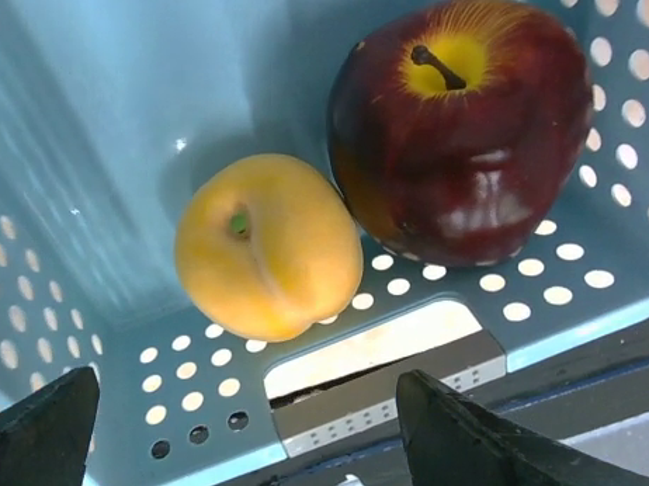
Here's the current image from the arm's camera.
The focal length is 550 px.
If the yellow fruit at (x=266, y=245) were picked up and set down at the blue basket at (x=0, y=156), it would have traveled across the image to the left.
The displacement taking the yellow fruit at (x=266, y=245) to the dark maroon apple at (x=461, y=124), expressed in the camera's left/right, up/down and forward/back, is 2 inches right, 1 inch up and 1 inch back.
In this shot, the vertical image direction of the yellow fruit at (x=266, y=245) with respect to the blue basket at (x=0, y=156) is down.
